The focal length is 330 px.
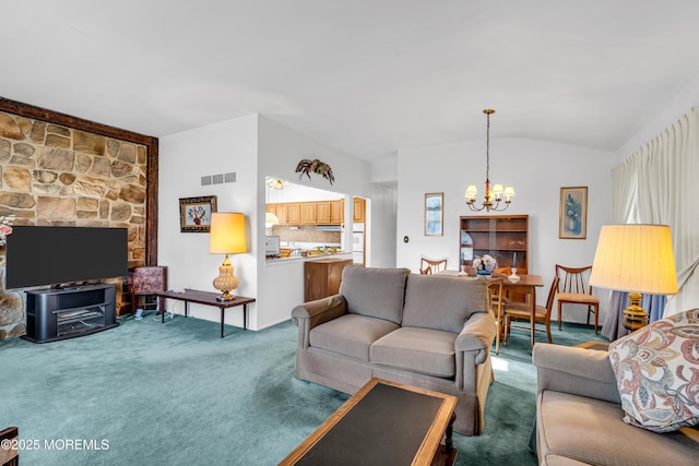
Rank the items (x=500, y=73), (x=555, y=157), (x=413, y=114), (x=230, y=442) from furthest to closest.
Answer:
(x=555, y=157) > (x=413, y=114) > (x=500, y=73) > (x=230, y=442)

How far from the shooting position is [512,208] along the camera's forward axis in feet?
17.2

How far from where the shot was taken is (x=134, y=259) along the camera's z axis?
5.15 m

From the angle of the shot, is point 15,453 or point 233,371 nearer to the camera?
point 15,453

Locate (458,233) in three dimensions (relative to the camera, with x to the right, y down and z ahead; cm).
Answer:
(182, 0, 555)

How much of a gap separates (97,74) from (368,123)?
304 cm

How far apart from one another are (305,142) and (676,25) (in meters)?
4.14

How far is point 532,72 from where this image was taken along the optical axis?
294 cm

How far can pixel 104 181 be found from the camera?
476 cm

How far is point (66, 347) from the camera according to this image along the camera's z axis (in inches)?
143

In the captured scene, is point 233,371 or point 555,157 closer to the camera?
point 233,371

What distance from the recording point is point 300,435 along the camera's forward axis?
2.09 meters

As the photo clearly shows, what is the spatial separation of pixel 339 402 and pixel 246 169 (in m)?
3.12

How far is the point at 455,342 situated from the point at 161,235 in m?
4.94

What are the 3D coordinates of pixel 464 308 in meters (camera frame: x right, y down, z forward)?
(0.95, 0.62, 2.72)

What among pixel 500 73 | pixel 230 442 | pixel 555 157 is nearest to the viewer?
pixel 230 442

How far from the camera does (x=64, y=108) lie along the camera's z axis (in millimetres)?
4086

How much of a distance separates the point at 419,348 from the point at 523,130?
381cm

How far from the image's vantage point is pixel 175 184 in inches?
202

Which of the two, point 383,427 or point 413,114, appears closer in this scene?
point 383,427

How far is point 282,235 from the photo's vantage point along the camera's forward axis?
909 cm

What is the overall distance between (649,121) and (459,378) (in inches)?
138

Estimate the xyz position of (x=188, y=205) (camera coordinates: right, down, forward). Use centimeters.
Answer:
(-240, -41, 492)
